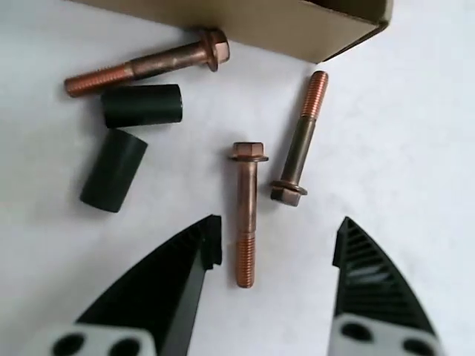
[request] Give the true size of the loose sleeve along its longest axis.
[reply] 35 millimeters
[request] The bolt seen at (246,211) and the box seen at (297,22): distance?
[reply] 95 millimeters
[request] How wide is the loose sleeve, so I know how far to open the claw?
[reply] 18 millimeters
